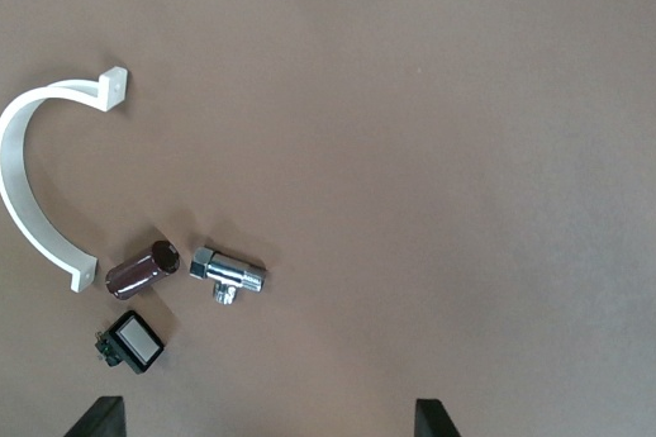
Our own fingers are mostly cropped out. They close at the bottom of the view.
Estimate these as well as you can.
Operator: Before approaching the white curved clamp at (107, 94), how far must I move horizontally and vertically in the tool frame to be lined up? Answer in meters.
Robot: Left: 0.123 meters and up: 0.146 meters
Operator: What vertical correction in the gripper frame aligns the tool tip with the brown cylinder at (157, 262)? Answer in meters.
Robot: Up: 0.024 meters
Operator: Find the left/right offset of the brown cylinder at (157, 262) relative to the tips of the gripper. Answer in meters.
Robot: Left: 0.103 meters
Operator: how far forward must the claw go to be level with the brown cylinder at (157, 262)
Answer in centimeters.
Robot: About 22.8 centimeters
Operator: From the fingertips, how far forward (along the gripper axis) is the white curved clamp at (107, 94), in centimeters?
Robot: About 18.4 centimeters
